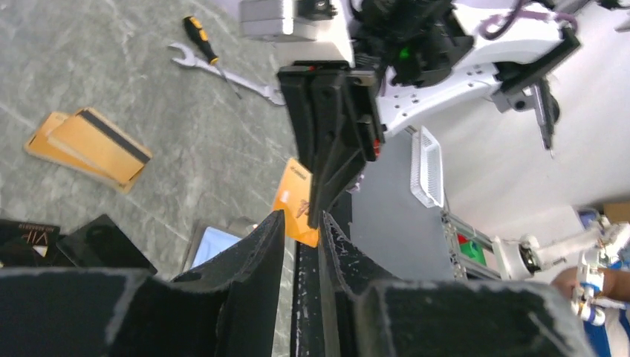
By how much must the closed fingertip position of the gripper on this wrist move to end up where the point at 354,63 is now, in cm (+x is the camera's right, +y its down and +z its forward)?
(3.9, -11.3, 11.4)

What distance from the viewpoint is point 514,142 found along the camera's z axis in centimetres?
135.4

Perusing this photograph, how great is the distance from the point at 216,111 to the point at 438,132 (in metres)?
1.02

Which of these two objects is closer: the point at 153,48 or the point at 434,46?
the point at 434,46

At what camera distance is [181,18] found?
0.55m

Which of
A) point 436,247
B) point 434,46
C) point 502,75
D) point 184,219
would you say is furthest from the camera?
point 436,247

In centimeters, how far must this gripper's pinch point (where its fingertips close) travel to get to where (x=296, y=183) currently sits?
9.6

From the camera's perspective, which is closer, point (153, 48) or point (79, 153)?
point (79, 153)

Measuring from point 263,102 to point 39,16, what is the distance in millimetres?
325

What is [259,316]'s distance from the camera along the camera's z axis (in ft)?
0.29

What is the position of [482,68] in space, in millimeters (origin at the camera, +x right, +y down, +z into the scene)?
(253, -169, 478)

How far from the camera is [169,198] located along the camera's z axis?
0.40 m

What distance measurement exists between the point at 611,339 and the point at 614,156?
102.6 cm

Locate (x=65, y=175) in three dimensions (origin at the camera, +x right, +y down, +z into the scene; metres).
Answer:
(-0.264, -0.005, 0.336)

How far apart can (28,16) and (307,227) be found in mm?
423

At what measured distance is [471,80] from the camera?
1.566ft

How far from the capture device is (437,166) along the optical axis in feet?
3.06

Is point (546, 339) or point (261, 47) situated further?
point (261, 47)

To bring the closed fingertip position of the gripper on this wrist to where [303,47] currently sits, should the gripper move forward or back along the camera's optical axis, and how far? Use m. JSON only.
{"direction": "forward", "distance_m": 0.085}

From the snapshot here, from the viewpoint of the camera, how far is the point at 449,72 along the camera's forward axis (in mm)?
329

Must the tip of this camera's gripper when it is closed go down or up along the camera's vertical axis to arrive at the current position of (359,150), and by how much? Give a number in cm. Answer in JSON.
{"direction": "up", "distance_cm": 4.4}

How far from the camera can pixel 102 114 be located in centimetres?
38.8

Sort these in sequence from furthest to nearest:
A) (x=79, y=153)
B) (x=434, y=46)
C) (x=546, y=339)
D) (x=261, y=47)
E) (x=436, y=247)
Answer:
(x=436, y=247) > (x=261, y=47) > (x=79, y=153) > (x=434, y=46) > (x=546, y=339)

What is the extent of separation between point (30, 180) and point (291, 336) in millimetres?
352

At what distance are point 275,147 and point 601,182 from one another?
6.300 feet

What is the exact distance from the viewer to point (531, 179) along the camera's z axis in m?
1.65

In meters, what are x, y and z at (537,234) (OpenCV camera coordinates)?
(1.441, 0.349, 2.048)
